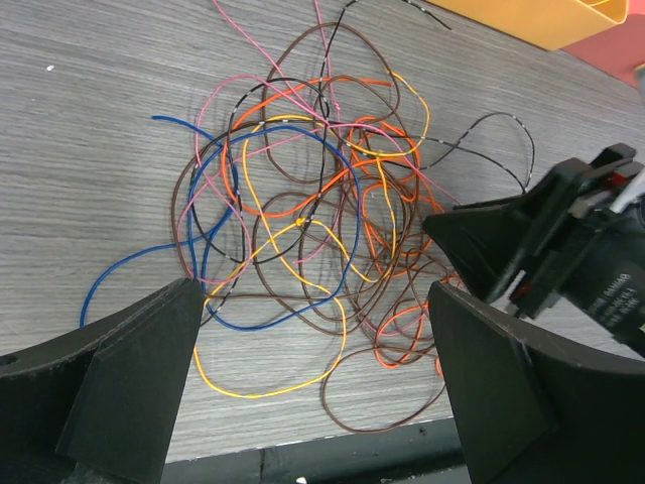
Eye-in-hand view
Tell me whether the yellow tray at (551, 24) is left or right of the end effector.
right
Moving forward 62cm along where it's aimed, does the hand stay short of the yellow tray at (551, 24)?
No.
